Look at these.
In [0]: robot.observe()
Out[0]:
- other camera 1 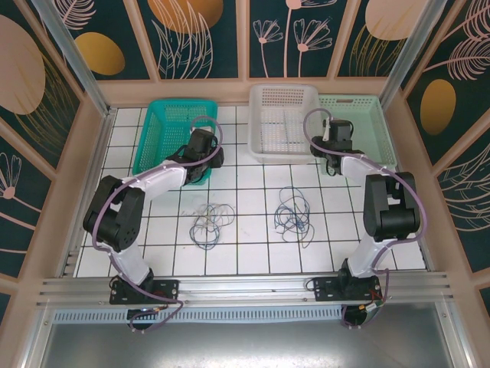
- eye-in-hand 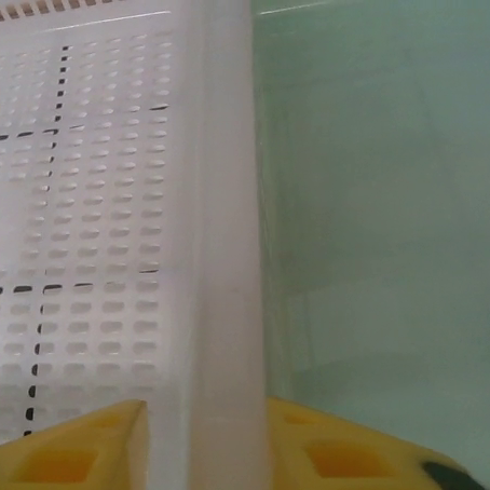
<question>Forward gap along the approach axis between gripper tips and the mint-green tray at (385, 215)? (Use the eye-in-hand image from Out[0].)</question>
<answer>roughly 11 cm</answer>
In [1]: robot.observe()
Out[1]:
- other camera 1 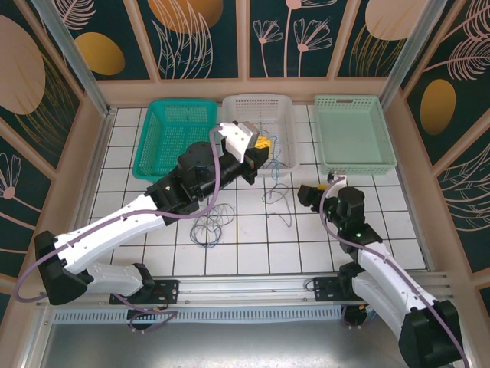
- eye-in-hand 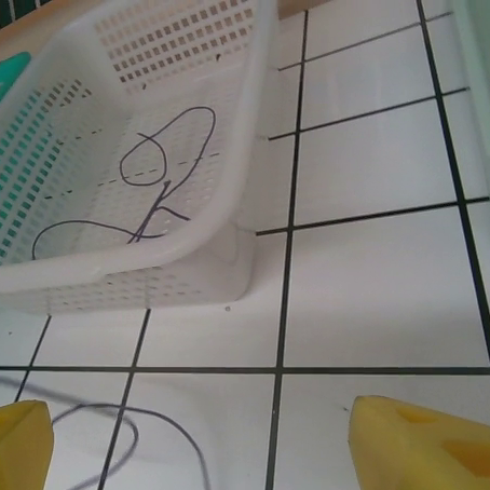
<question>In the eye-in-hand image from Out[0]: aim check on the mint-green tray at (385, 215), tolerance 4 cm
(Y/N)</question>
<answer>N</answer>
